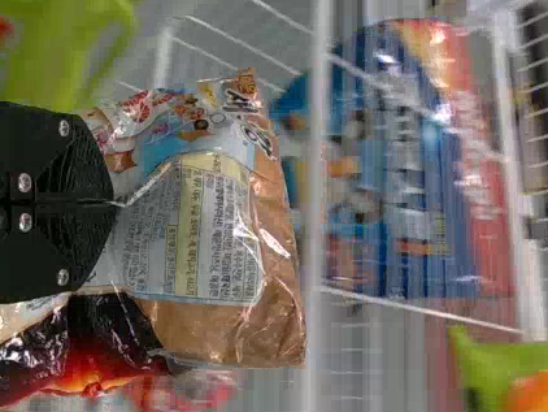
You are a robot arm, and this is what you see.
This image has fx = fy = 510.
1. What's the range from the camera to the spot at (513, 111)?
0.51m.
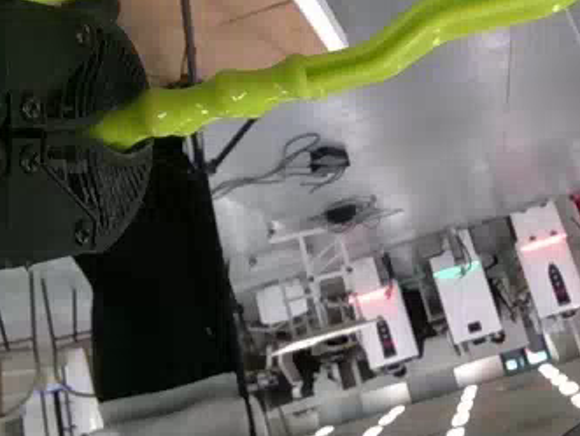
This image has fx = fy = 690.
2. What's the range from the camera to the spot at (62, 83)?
0.19m.
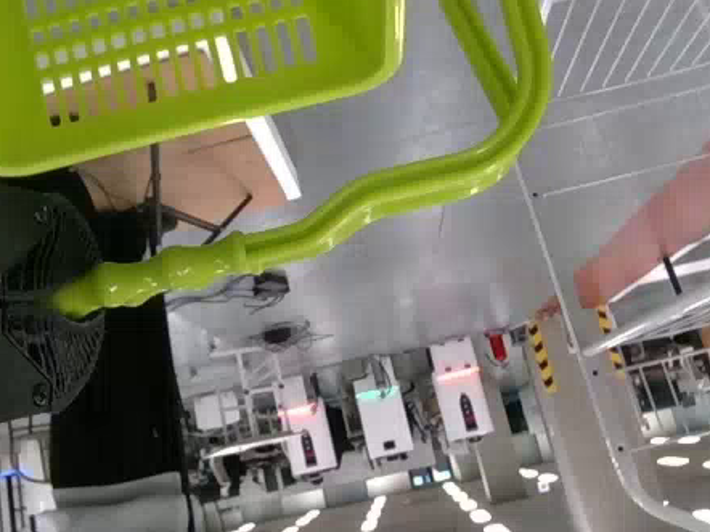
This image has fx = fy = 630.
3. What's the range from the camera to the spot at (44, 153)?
0.33m.
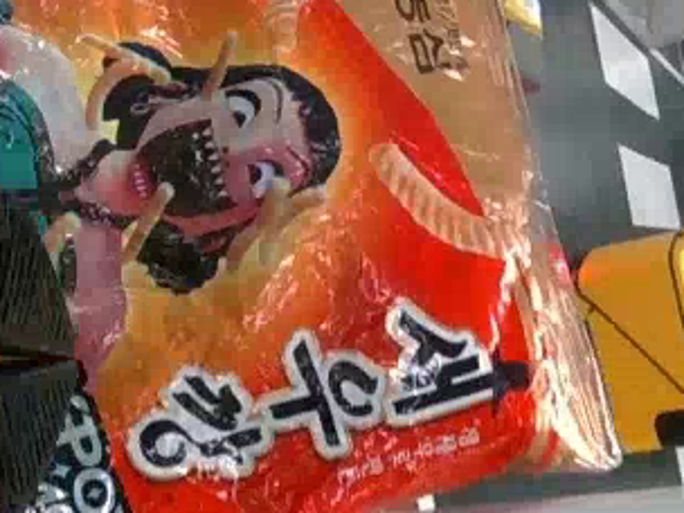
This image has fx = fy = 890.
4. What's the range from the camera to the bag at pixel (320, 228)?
0.22m.
